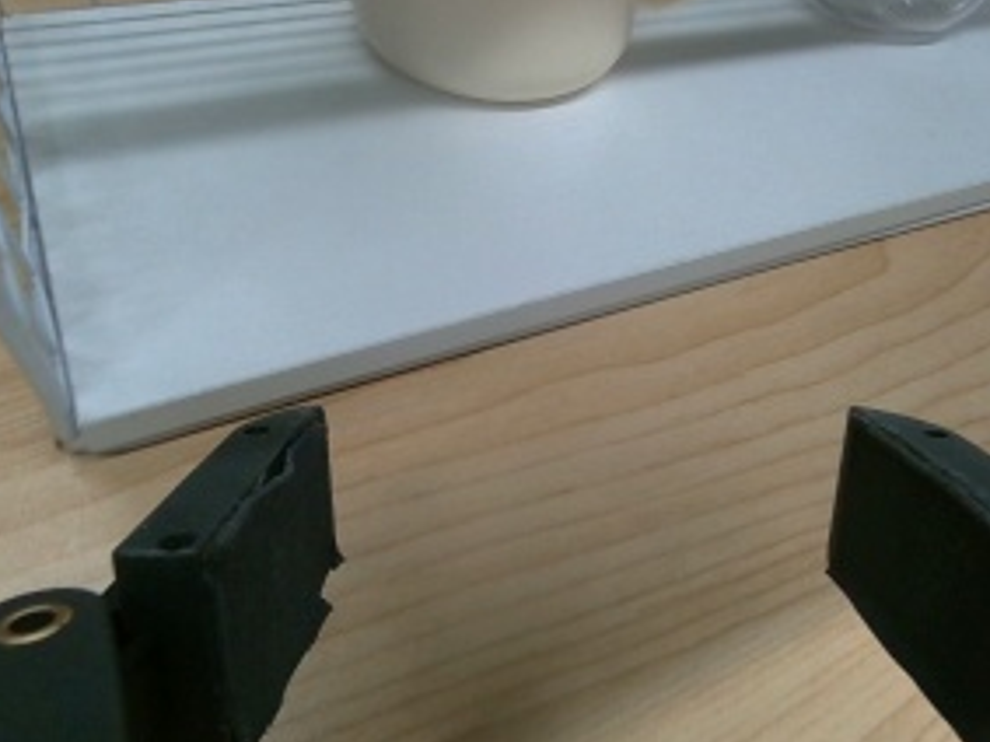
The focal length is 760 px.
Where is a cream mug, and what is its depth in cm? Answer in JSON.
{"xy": [501, 36], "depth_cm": 19.9}
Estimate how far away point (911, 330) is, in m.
0.208
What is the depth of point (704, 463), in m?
0.174
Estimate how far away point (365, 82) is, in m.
0.217
